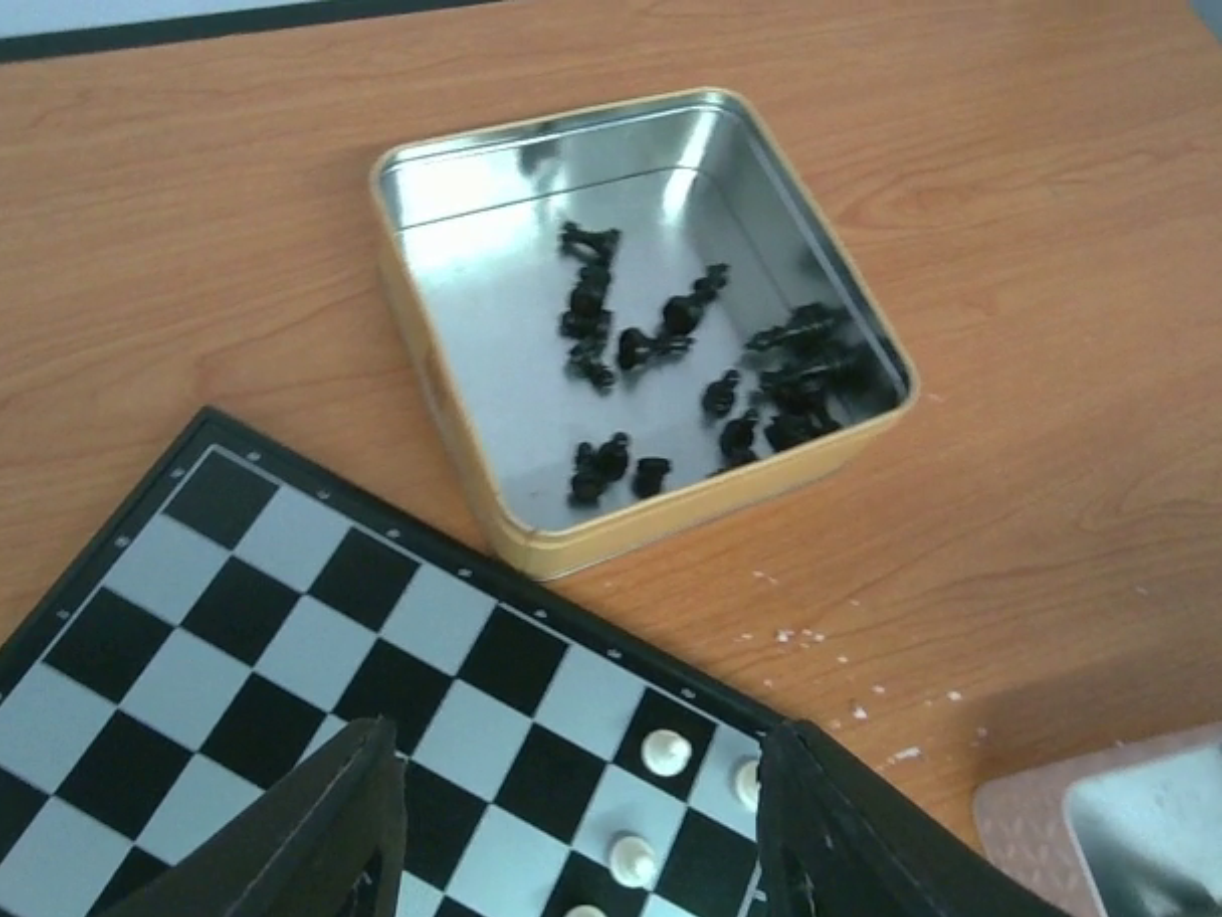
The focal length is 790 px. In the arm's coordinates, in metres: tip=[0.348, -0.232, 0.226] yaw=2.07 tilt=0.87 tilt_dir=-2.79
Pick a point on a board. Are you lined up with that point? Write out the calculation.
Board: pixel (254, 604)
Going straight down, the gripper lands at: (489, 815)
Gap right in the picture ~ -0.088 m
Gap up in the picture ~ 0.070 m
Picture right, in the arm's axes = (cos(yaw), sin(yaw)) = (cos(2.07), sin(2.07)) = (-0.479, 0.878)
Picture up, in the arm's axes = (-sin(yaw), cos(yaw)) = (-0.878, -0.479)
Move = gap right * picture right + gap up * picture up = -0.088 * (-0.479, 0.878) + 0.070 * (-0.878, -0.479) = (-0.019, -0.111) m
New position = tip + move = (0.348, -0.232) + (-0.019, -0.111) = (0.329, -0.343) m
Length of the move = sqrt((-0.019)**2 + (-0.111)**2) = 0.113 m
Lined up (within 0.02 m)? 0.113 >= 0.02, so no
